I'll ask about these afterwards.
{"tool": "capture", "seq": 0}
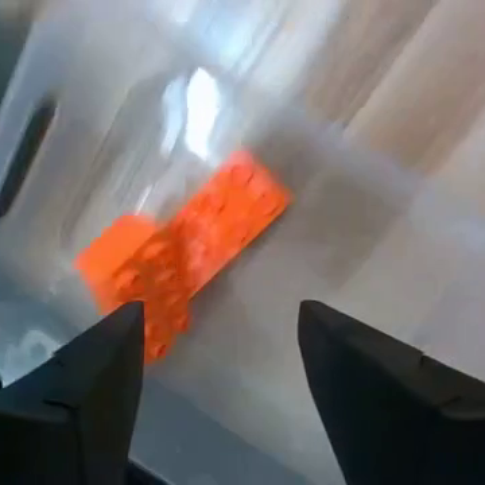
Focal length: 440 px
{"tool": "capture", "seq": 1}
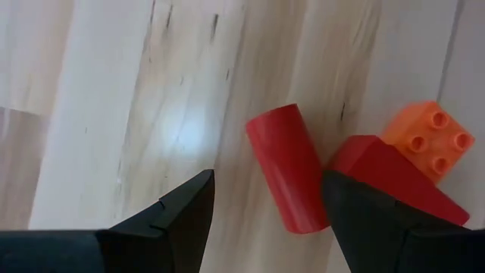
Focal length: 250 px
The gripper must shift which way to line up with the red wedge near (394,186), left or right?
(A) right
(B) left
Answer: A
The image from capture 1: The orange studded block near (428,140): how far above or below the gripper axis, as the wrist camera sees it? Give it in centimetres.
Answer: up 1.2cm
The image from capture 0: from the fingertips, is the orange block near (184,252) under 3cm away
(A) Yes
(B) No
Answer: B
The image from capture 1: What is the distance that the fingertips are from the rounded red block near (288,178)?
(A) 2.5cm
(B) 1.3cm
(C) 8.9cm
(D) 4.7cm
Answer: B
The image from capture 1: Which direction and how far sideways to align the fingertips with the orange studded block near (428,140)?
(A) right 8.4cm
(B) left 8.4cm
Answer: A
